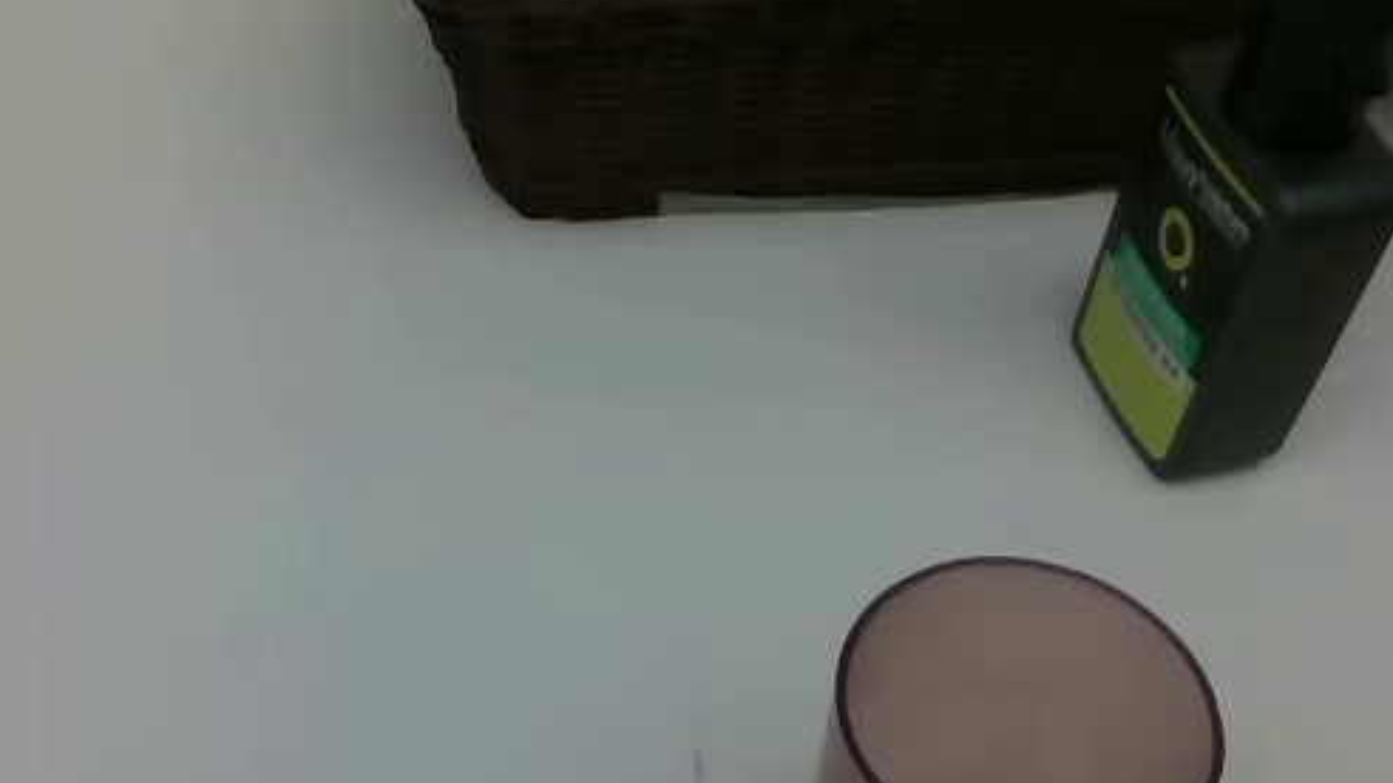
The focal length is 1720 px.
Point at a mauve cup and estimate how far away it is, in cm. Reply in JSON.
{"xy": [1025, 736], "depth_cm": 36.0}
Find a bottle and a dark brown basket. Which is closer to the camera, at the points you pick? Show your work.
Bottle: pixel (1263, 200), depth ≈ 39.4 cm
Dark brown basket: pixel (639, 41), depth ≈ 47.6 cm
Depths: 39.4 < 47.6
Closer to the camera: bottle
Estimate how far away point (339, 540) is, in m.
0.46
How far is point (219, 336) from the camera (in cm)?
50.5
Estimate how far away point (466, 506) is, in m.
0.46
